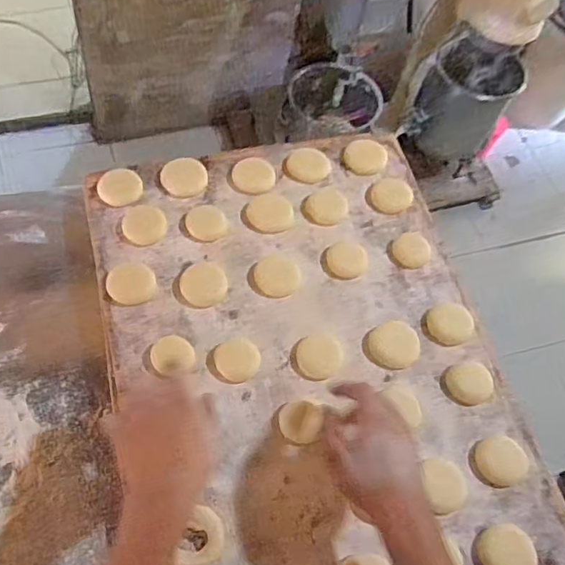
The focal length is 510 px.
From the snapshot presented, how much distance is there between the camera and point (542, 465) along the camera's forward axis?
0.552 m

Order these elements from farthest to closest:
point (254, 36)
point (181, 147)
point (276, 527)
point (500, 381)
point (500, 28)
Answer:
point (181, 147)
point (254, 36)
point (500, 28)
point (500, 381)
point (276, 527)

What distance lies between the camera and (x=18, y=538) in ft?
1.479

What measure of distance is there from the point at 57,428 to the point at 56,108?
182.5cm

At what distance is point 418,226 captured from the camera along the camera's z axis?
70.7 centimetres

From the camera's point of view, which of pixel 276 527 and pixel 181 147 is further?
pixel 181 147

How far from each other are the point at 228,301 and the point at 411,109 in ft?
4.825

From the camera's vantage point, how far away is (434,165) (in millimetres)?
1969

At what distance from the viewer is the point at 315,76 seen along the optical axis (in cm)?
176.8

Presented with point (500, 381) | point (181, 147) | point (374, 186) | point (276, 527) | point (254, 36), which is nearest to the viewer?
point (276, 527)

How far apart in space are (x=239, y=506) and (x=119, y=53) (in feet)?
5.642

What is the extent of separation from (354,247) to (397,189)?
11.1 centimetres

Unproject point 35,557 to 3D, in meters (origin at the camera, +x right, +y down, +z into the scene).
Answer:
(-0.247, 0.273, 0.444)

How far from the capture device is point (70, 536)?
45.9cm

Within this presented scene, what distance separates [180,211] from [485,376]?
0.412 metres

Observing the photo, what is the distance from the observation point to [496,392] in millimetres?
597

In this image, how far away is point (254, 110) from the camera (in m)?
1.993

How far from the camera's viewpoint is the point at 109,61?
5.955ft

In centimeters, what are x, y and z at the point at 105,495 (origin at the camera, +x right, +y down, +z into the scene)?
(-18.5, 22.3, 48.9)

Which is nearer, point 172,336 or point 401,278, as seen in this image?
point 172,336

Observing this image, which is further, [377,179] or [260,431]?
[377,179]

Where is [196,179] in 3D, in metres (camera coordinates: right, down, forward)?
(-0.112, -0.124, 0.687)

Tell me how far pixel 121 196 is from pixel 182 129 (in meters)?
1.471
